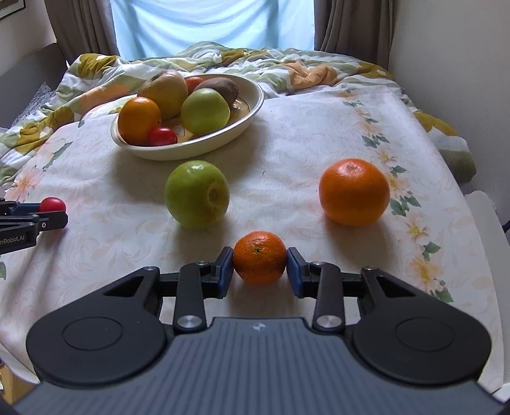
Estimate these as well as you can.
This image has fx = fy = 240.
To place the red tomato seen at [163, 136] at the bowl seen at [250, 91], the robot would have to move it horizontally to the right in the image.
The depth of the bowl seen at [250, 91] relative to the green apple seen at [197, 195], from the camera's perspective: farther.
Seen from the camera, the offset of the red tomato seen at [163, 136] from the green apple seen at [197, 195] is 0.056 meters left, 0.061 meters up and 0.068 meters forward.
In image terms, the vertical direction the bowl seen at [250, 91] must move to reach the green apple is down.
